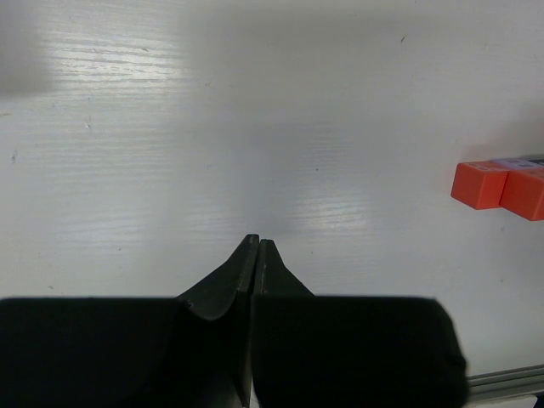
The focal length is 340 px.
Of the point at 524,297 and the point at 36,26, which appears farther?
the point at 524,297

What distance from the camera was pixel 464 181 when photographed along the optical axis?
10.45 inches

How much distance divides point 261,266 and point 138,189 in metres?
0.15

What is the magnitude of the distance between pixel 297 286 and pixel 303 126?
0.16 m

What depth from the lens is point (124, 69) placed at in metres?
0.20

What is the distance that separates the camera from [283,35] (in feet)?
0.68

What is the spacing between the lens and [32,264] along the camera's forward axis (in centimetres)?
23.4

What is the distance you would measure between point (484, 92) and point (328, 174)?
0.439ft

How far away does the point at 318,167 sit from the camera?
0.25 metres

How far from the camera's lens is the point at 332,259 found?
283mm

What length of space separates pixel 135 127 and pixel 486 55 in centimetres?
25.1

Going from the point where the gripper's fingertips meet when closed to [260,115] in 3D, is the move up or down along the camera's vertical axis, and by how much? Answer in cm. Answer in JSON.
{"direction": "up", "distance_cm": 7.9}

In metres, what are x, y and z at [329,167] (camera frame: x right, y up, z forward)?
(0.043, 0.029, 0.250)

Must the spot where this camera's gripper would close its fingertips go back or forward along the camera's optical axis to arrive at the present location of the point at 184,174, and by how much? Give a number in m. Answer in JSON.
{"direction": "forward", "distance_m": 0.081}

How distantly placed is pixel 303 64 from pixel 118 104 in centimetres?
12.0

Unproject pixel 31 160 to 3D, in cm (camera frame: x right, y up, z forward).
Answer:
(-15.1, 3.0, 20.8)

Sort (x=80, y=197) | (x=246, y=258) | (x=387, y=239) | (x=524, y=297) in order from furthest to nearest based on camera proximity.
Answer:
(x=524, y=297) → (x=387, y=239) → (x=80, y=197) → (x=246, y=258)

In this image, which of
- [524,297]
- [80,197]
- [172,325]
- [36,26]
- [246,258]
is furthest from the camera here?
[524,297]

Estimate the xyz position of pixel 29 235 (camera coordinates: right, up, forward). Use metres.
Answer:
(-0.165, -0.019, 0.225)

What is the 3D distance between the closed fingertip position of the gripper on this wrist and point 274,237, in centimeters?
11.5

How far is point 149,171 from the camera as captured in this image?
0.23m

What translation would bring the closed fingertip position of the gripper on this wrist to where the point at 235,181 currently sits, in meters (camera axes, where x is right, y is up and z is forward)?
(-0.020, 0.035, 0.090)

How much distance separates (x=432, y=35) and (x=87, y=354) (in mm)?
267

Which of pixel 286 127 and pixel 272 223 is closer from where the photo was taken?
pixel 286 127

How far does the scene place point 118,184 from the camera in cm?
22.4

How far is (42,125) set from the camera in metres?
0.20

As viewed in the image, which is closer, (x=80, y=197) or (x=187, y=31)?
(x=187, y=31)
